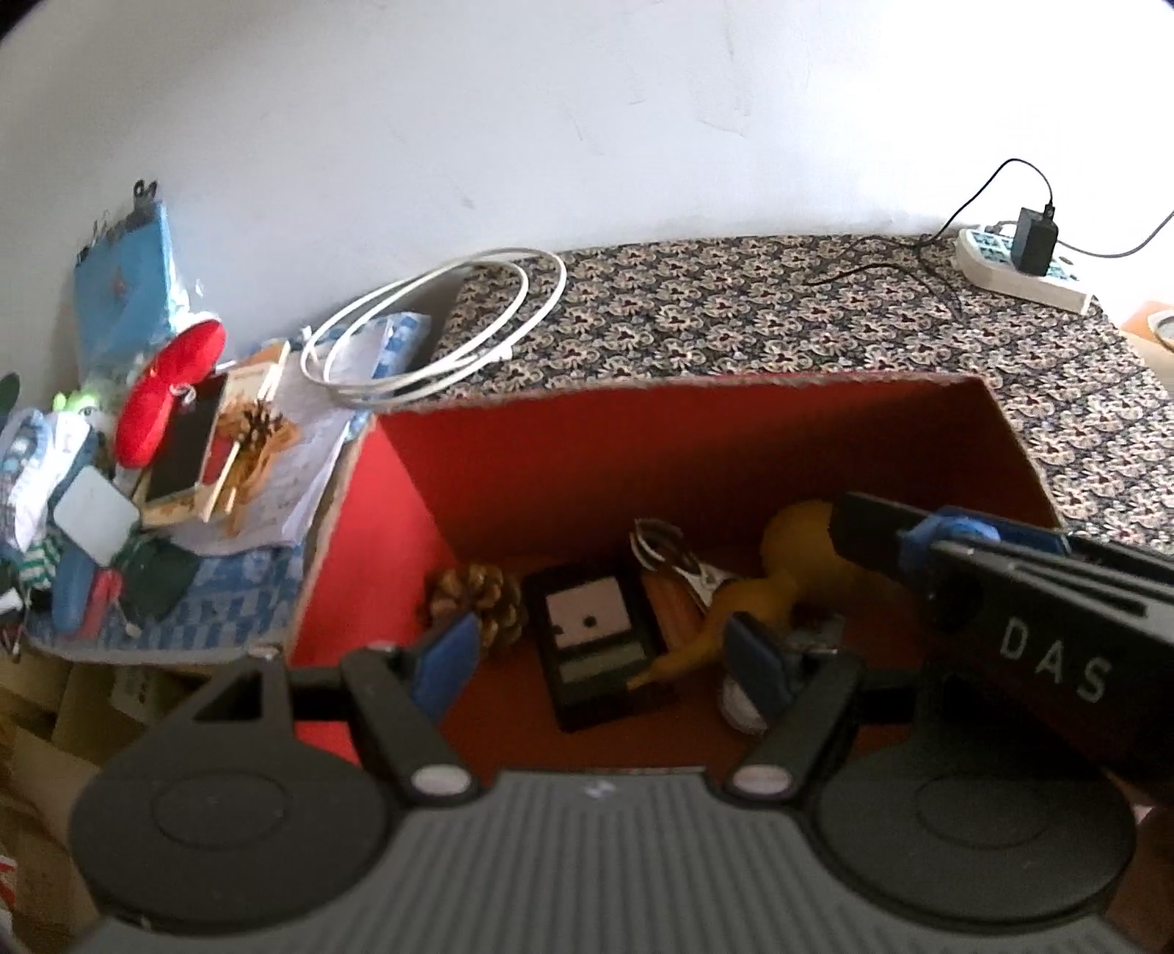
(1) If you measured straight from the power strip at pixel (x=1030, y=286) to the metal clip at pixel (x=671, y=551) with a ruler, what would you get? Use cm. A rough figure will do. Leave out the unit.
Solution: 50
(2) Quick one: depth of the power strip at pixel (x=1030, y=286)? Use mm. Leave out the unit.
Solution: 414
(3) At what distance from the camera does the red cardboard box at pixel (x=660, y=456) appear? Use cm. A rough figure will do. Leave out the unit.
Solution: 26
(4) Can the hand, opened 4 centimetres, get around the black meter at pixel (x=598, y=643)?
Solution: Nope
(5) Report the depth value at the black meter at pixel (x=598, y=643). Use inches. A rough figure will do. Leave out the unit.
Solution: 10
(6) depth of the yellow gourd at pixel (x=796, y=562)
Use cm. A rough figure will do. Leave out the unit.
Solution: 25
